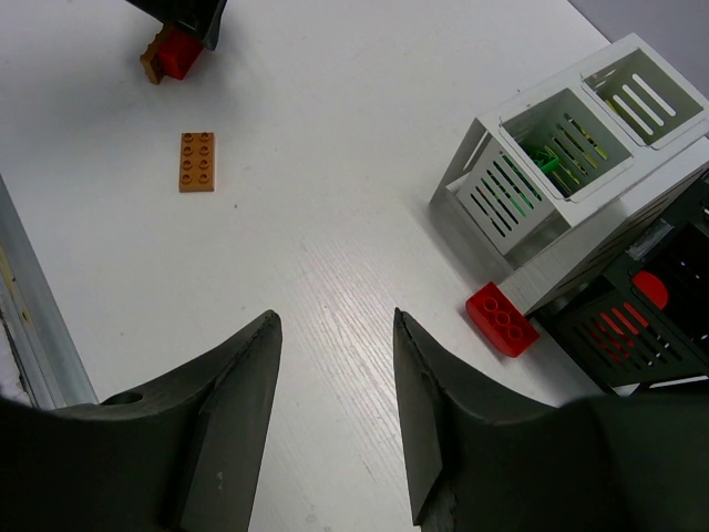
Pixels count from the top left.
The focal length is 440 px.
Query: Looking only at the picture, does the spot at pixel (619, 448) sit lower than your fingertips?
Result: yes
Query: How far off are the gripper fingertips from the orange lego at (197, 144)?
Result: 35 cm
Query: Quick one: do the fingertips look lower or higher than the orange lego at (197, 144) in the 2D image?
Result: lower
